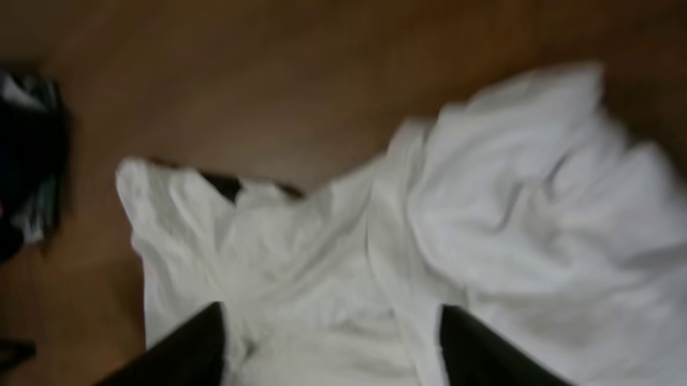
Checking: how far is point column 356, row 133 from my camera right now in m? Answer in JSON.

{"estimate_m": 0.274}

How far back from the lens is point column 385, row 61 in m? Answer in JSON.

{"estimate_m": 0.263}

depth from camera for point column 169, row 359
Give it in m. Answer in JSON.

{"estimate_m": 0.063}

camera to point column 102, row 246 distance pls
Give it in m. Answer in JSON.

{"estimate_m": 0.483}

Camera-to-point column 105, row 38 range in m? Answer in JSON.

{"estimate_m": 0.498}

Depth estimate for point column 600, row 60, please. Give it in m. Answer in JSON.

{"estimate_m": 0.193}

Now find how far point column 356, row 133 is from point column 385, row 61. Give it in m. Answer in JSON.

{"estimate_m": 0.058}

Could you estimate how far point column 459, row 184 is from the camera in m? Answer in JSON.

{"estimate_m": 0.226}

